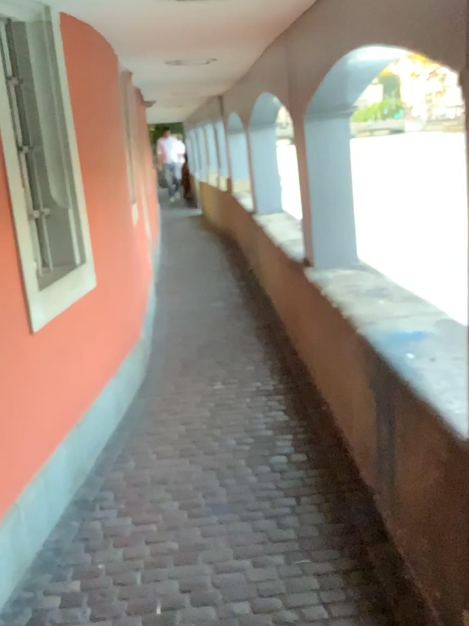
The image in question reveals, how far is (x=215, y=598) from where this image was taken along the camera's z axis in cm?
269

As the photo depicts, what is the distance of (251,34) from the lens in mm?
4811

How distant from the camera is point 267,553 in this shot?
9.70ft

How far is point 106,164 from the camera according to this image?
4630 millimetres

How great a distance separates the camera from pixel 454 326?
3304 millimetres

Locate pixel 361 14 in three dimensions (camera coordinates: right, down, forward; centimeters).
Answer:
(44, -103, 308)

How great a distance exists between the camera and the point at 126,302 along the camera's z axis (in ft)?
16.4

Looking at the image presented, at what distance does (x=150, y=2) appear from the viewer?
3.75 meters

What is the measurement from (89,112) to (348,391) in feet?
6.30

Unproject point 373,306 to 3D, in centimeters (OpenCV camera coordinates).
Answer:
(60, -3, 377)

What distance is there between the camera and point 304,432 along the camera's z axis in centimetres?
411

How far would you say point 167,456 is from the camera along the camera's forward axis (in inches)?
156

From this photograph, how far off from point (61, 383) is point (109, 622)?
1287 mm

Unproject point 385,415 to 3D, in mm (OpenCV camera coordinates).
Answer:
(508, 346, 2902)

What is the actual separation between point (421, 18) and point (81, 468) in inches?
92.2
